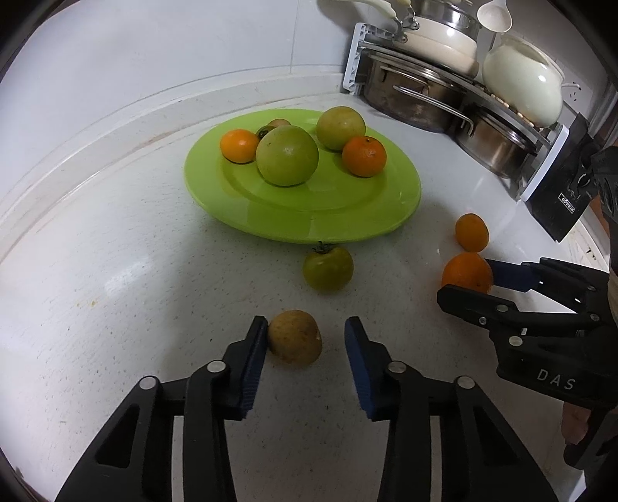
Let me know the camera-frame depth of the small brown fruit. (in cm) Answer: Roughly 10.6 cm.
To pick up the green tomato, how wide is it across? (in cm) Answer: Best guess: 2.9 cm.
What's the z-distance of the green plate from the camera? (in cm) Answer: The depth is 16.2 cm.
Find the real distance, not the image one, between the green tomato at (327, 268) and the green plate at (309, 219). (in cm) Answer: It comes to 4.6 cm.
